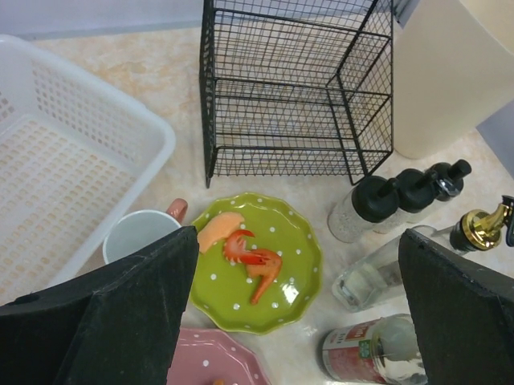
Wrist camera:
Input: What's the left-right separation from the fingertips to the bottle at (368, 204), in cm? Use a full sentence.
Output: The lateral offset of the bottle at (368, 204) from the gripper fingertips is 9.6cm to the right.
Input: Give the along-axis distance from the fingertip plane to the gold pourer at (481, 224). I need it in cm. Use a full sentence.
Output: The forward offset of the gold pourer at (481, 224) from the gripper's fingertips along the approach axis is 8.7cm.
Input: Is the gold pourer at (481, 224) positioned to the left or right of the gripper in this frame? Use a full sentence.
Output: The side of the gripper that the gold pourer at (481, 224) is on is the right.
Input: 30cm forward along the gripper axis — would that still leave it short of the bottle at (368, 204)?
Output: Nope
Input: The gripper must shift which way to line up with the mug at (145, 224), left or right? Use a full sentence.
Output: With the gripper as reference, the mug at (145, 224) sits to the left.
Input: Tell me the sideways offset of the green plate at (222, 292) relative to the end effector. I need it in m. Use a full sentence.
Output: With respect to the gripper tips, the lateral displacement of the green plate at (222, 292) is 0.095m to the left.
